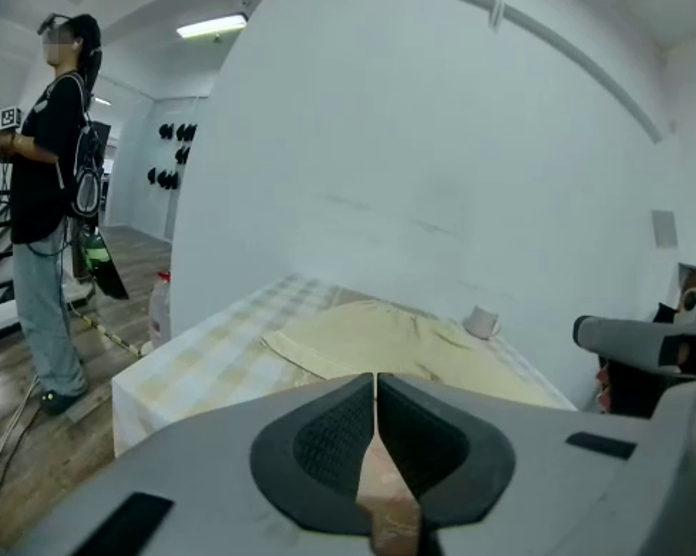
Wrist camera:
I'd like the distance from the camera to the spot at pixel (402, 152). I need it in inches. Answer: I'd estimate 24.7in.
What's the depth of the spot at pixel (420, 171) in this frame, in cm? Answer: Somewhere near 63.2cm.
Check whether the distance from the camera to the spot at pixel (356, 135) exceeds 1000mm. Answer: no
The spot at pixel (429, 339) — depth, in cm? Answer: The camera is 51.7cm from the spot at pixel (429, 339).
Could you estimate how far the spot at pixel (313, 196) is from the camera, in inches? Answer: 27.3in.
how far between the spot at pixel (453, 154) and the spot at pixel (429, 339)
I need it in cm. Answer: It comes to 59.9cm.
